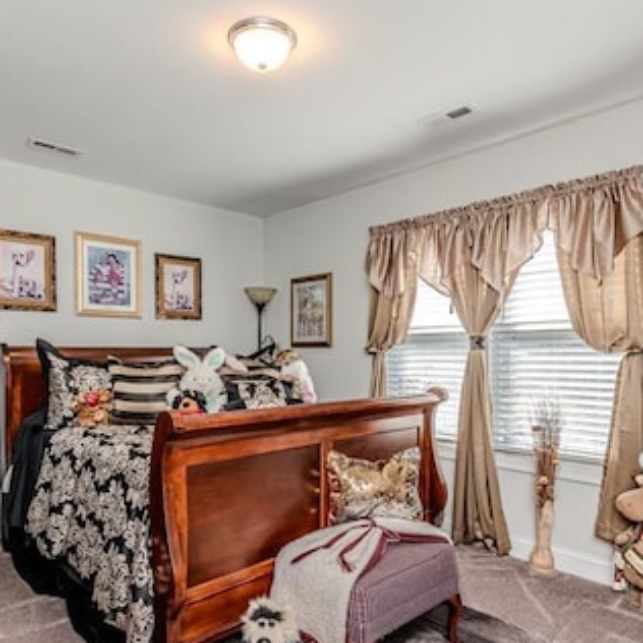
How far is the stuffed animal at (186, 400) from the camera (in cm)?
309.5
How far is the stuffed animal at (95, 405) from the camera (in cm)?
330.1
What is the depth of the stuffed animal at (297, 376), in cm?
374.4
